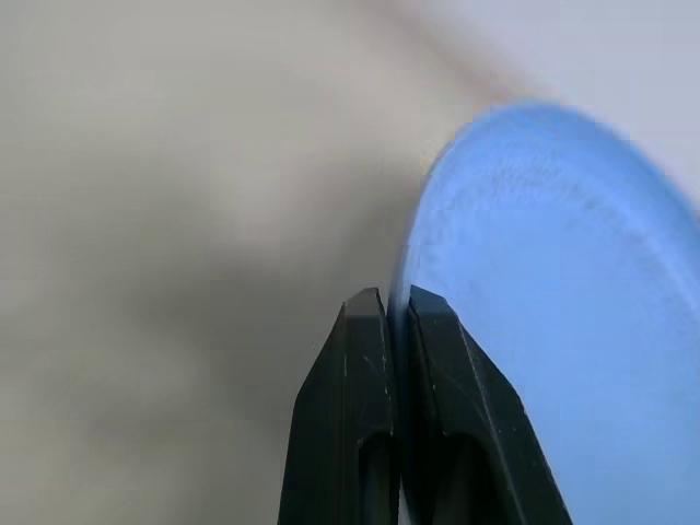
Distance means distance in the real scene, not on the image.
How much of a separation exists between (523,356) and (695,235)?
4.56 inches

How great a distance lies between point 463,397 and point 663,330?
0.557 feet

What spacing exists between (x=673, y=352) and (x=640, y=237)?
0.051m

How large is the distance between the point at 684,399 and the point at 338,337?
17.9 centimetres

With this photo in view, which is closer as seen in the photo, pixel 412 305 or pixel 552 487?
pixel 552 487

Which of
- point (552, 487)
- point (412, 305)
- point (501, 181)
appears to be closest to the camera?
point (552, 487)

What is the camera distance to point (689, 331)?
0.188 meters

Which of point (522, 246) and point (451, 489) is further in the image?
point (522, 246)

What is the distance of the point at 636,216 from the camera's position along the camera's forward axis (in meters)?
0.186

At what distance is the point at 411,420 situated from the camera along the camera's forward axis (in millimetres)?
72

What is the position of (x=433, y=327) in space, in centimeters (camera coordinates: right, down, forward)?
(1.5, 1.1, 7.5)

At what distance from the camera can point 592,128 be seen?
16.4 centimetres

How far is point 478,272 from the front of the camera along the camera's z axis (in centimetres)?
13.6

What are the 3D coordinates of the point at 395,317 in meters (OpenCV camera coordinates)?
(0.009, 0.010, 0.083)

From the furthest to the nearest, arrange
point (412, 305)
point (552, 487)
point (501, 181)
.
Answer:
point (501, 181) > point (412, 305) > point (552, 487)

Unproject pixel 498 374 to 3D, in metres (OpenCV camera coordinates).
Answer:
(0.024, 0.018, 0.071)

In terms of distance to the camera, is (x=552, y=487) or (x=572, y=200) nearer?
(x=552, y=487)

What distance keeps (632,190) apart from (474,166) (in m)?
0.089

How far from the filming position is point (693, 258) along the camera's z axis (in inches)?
7.42

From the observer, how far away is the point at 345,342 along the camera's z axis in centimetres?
7.2

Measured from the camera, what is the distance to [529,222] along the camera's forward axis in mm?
156

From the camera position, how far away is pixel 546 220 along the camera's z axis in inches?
6.38

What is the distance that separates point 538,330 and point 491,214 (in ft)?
0.138
